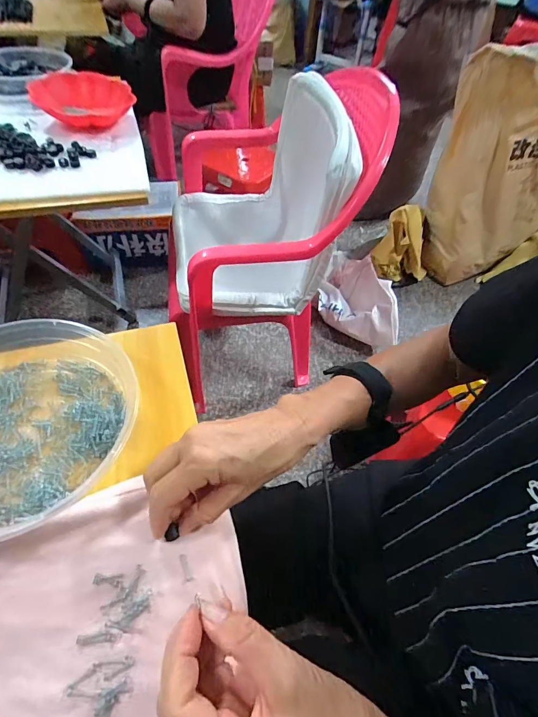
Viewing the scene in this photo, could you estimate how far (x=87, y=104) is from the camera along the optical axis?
81.4 cm

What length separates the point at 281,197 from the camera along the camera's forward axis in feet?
3.111

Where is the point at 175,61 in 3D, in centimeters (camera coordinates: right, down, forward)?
(-27.3, -87.2, 108.9)

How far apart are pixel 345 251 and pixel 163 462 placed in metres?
1.254

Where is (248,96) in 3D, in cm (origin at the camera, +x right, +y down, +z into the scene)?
(-8.6, -111.5, 156.7)

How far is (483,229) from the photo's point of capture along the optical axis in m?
1.170

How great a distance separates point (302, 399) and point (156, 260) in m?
1.073

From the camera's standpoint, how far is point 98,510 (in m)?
0.291

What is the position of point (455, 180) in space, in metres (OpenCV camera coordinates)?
(0.581, -0.555, 1.126)

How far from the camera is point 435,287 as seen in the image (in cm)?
125.6

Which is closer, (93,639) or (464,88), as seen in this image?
(93,639)

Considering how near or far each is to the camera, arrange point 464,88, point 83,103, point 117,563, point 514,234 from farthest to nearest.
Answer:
point 514,234 > point 464,88 > point 83,103 > point 117,563

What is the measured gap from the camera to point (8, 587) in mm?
261

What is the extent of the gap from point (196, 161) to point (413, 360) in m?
1.035

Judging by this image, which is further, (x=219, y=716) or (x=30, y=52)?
(x=30, y=52)

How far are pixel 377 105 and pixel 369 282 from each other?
1.643 ft

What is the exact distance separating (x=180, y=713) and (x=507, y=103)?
4.259ft

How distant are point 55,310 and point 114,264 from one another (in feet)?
0.770

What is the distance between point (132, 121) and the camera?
0.780m

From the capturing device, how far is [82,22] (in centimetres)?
116.5

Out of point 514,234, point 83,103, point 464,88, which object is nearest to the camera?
point 83,103

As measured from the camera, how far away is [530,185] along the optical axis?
1081 millimetres

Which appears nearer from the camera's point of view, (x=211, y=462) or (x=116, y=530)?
(x=211, y=462)
